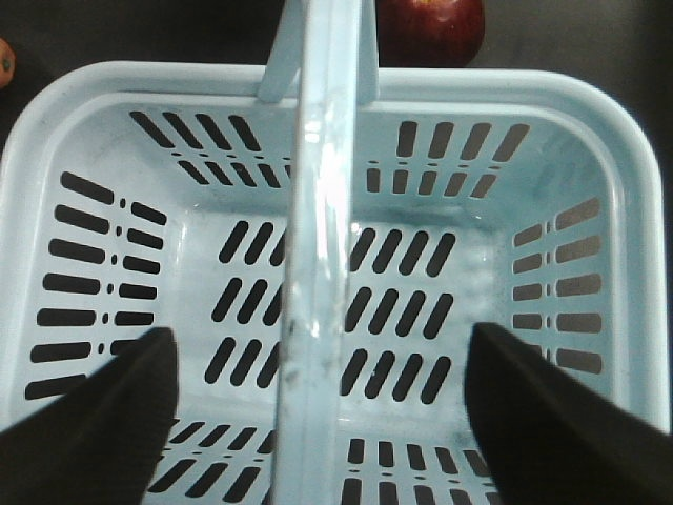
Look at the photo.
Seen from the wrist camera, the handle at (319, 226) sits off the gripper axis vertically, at 33 millimetres up.
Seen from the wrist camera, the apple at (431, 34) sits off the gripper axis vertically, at 69 millimetres up.
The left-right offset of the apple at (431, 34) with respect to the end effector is 67 millimetres right.
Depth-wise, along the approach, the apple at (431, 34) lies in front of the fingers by 230 millimetres.
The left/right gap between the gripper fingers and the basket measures 103 millimetres right.
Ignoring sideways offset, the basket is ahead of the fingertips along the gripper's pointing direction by 181 millimetres.
